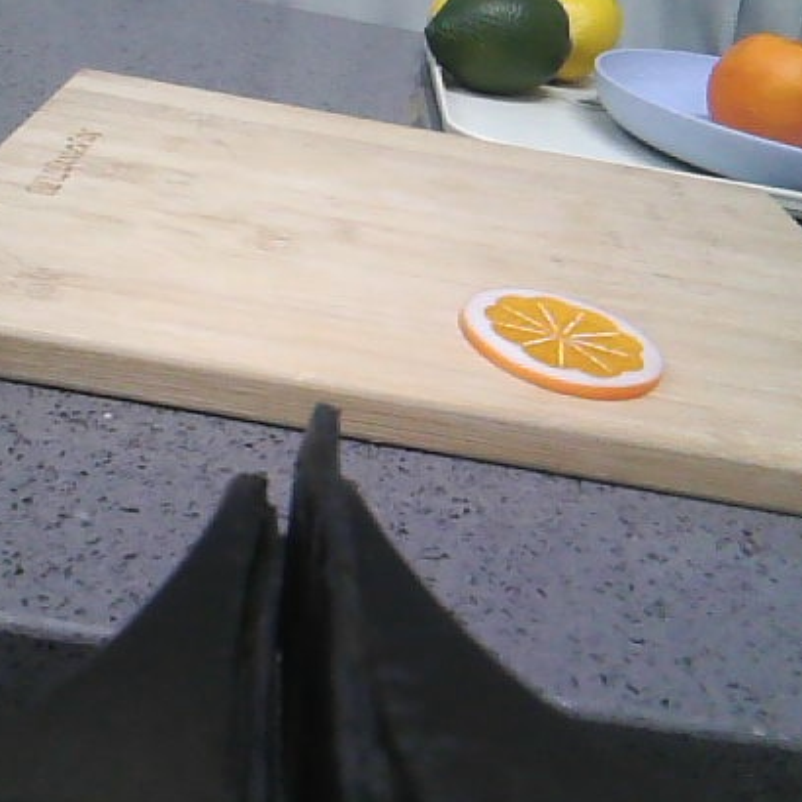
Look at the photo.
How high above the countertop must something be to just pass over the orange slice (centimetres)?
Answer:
approximately 2.1 cm
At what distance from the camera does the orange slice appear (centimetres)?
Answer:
approximately 27.8 cm
